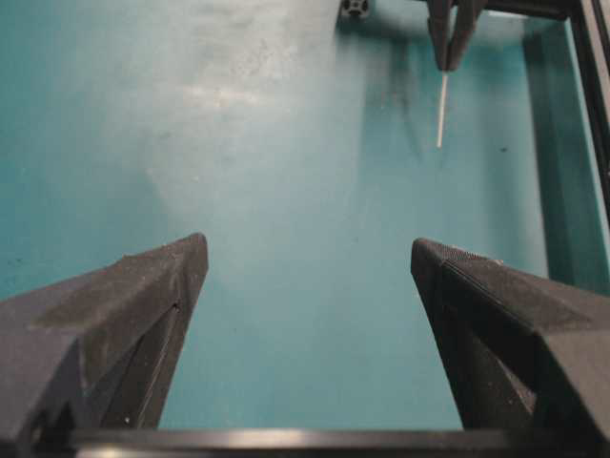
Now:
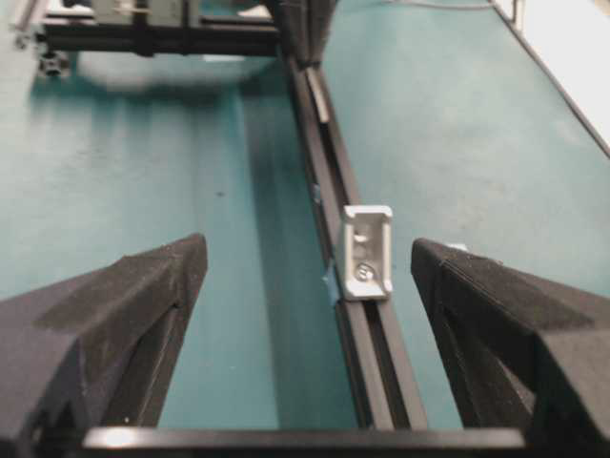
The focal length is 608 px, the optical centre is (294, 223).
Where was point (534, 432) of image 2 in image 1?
on the gripper
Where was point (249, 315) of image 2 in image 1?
[529, 264]
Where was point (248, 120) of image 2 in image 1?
[530, 80]
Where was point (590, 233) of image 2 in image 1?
out of view
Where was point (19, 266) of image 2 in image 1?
[336, 186]
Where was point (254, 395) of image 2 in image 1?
hidden
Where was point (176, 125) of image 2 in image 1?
[464, 77]
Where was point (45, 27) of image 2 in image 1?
out of view
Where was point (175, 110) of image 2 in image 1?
[462, 61]
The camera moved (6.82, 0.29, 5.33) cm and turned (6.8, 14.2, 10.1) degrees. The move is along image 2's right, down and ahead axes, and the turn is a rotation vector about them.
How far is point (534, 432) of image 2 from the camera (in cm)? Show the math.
Same point in image 1: it moves with the camera, so can't triangulate
Depth by eye ≈ 9.3 cm
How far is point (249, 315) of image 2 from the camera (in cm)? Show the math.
Same point in image 1: (529, 264)
Lens distortion: small
Without the rotation = (529, 264) rotated by (-6.8, -14.2, -10.1) degrees = (380, 305)
Parallax in x = 380 − 249 = 131 px
Pixels from centre = 380 − 294 = 86 px
Depth = (focal length × move right − pixels from centre × move ahead) ÷ parallax = (608 × 6.82 − 86 × 5.33) ÷ 131 = (4146.56 − 458.38) ÷ 131 = 3688.18 ÷ 131 = 28.2 cm
